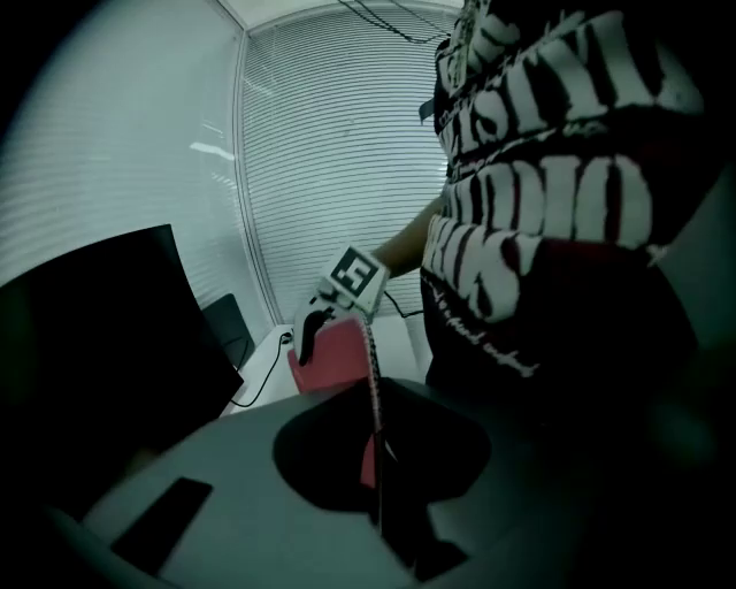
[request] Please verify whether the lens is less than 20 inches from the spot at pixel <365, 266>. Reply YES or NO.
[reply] YES
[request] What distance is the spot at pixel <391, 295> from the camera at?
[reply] 30.5 inches
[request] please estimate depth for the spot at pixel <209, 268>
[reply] 17.9 inches
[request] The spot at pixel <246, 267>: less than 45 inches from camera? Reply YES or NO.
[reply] YES
